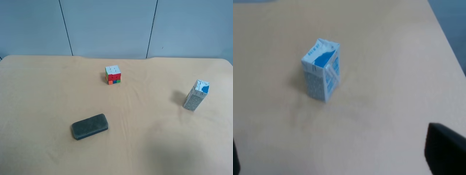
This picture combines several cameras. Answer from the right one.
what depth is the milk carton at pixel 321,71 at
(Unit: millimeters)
Around 277 mm.
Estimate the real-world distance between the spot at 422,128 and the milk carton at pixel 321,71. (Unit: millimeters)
Around 197 mm.
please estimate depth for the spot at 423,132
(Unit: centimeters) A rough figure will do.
Around 30 cm.
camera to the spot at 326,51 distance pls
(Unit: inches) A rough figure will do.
Around 11 in.
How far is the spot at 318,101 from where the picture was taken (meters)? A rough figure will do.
Around 0.33 m.
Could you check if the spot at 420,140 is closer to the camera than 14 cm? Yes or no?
No.
